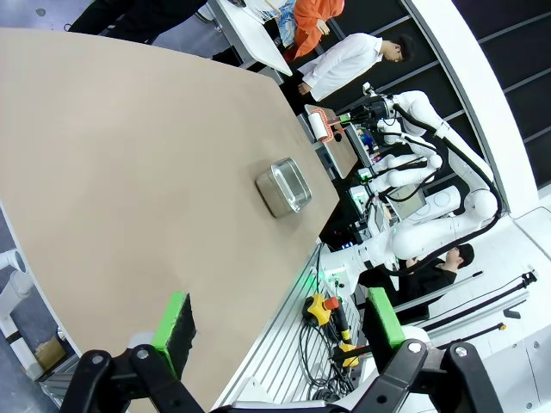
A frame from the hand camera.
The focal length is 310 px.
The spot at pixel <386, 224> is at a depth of 2.79 m.
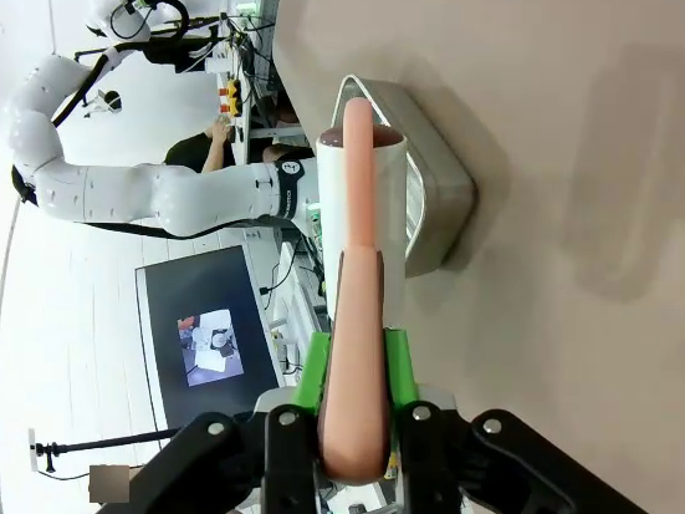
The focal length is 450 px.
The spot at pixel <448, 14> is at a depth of 0.34 m.
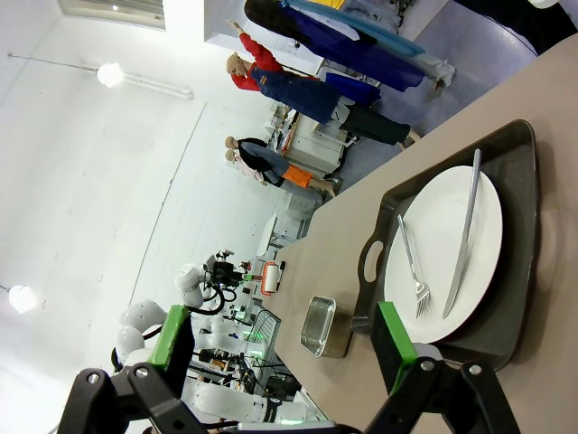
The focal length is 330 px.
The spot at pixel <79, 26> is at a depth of 3.56 m.
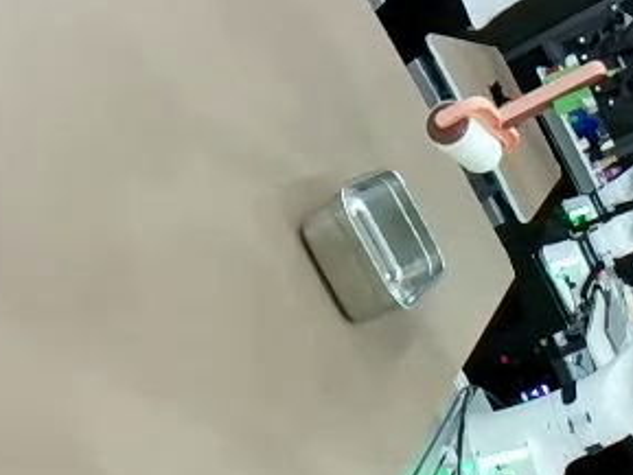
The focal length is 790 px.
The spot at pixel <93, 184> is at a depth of 0.51 m.
